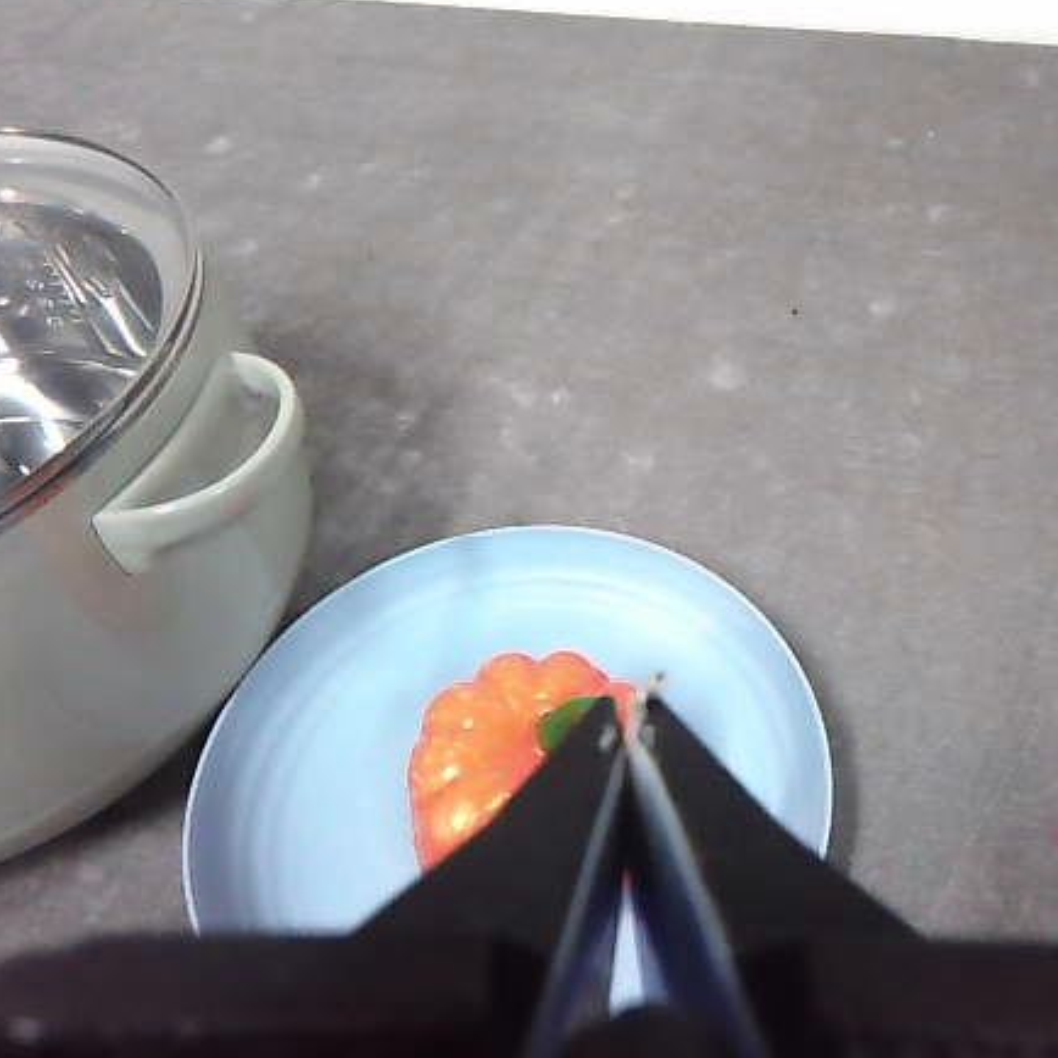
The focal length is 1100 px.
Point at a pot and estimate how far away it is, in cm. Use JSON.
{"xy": [69, 491], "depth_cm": 29.1}
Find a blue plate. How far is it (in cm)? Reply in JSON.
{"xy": [298, 844], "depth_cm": 35.6}
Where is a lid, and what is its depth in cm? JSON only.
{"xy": [10, 269], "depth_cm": 41.4}
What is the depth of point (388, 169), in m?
0.635
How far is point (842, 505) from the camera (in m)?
0.440
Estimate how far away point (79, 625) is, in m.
0.306
